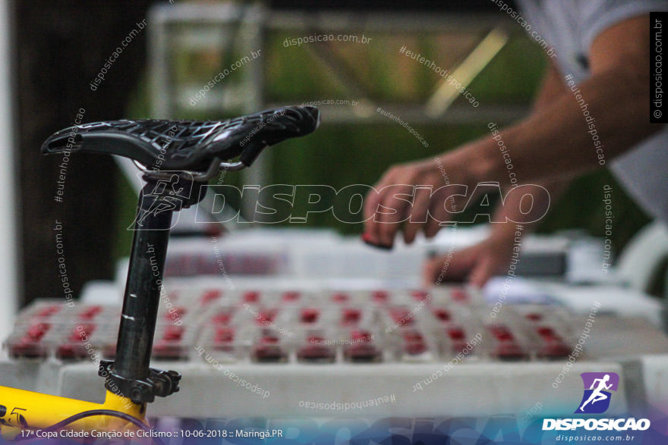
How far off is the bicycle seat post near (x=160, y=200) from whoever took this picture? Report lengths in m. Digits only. 0.801
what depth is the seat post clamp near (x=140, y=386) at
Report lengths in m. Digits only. 0.819
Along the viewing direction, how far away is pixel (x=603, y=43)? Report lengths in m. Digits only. 1.092
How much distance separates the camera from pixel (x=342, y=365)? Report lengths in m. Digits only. 1.031
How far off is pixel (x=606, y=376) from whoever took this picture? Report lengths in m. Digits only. 1.024
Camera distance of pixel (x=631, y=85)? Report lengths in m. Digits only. 1.026
